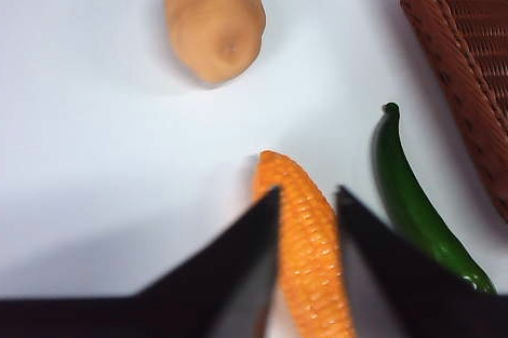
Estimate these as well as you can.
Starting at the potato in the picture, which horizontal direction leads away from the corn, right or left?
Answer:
left
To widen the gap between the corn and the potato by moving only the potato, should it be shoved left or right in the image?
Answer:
left
